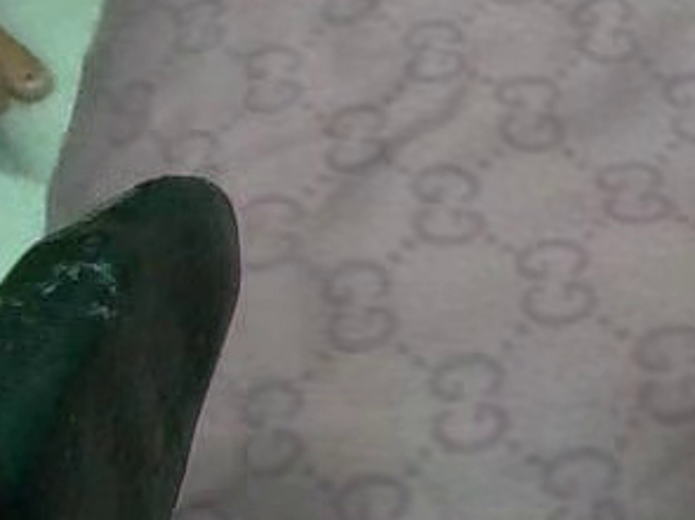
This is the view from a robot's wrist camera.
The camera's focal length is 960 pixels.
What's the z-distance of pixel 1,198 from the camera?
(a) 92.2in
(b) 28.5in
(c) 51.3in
(b) 28.5in
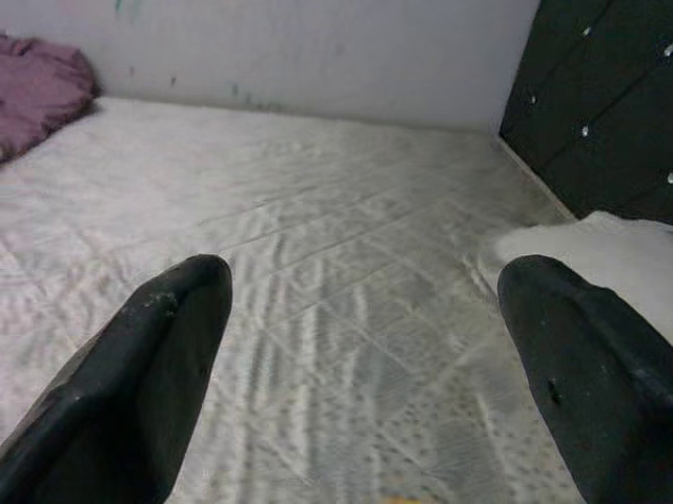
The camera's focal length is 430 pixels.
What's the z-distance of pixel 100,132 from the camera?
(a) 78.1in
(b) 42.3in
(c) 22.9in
(b) 42.3in
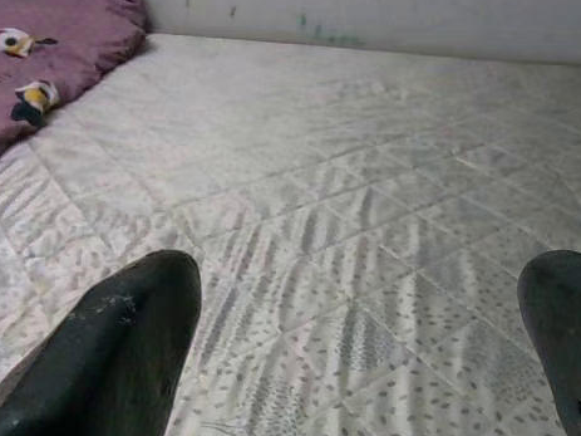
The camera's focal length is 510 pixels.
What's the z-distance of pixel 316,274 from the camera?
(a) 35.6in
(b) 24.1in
(b) 24.1in
